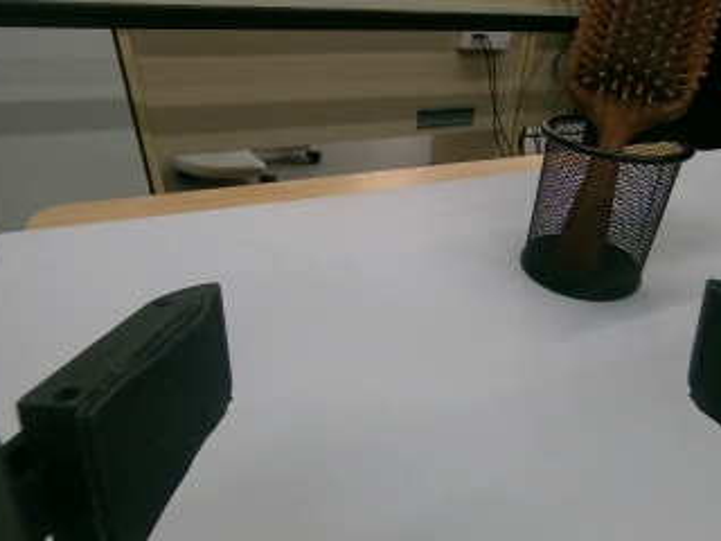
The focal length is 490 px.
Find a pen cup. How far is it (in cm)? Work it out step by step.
Pixel: (604, 190)
Opposite edges: (538, 198), (659, 223)
Size in the image = √((659 - 538)² + (223 - 198)²) = 124 px
Actual size ≈ 7.3 cm
Distance = focal length · actual size / size in the image = 490 · 7.3 / 124 = 28.8 cm
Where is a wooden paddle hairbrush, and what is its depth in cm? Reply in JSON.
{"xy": [638, 57], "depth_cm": 30.2}
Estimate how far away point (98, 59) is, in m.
1.135
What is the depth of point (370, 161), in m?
2.191
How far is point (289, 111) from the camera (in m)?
1.411
